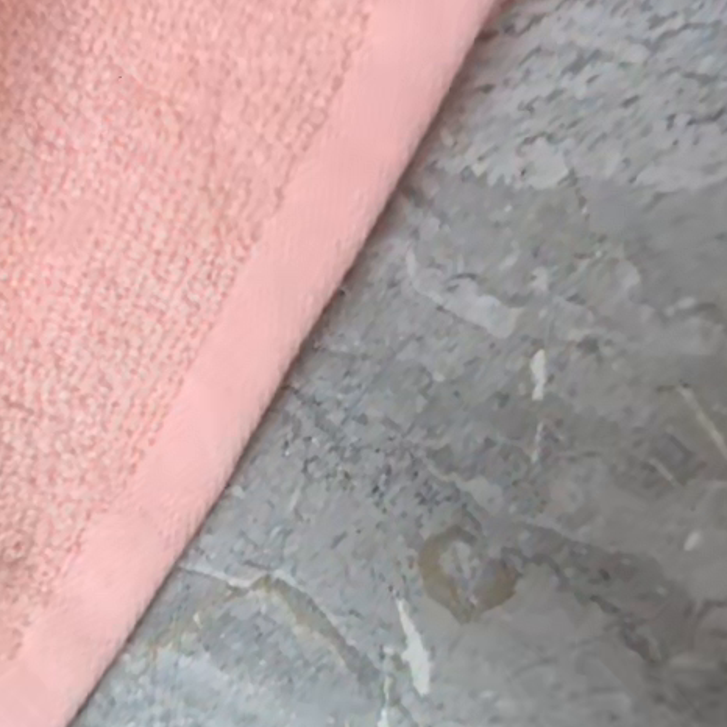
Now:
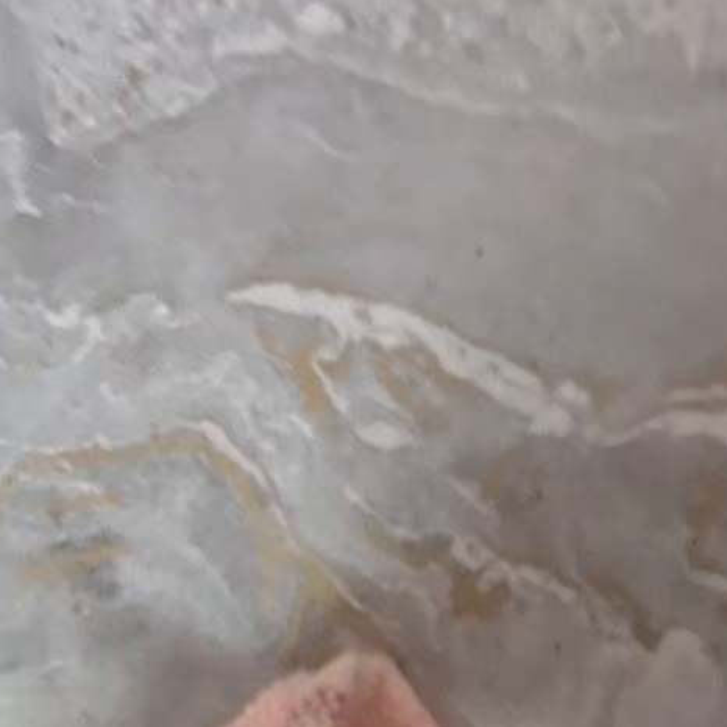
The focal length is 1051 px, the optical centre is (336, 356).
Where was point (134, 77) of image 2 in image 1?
out of view
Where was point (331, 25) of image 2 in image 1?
out of view
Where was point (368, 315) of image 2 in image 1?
out of view
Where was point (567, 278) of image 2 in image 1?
out of view
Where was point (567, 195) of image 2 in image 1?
out of view
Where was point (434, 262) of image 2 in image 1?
out of view
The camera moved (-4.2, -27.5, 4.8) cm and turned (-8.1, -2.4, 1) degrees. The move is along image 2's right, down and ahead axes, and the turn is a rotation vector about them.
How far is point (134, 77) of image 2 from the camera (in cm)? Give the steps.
Same point in image 1: out of view, so can't triangulate
Estimated depth ≈ 12.4 cm
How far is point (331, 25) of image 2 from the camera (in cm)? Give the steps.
Same point in image 1: out of view, so can't triangulate
Estimated depth ≈ 11.4 cm
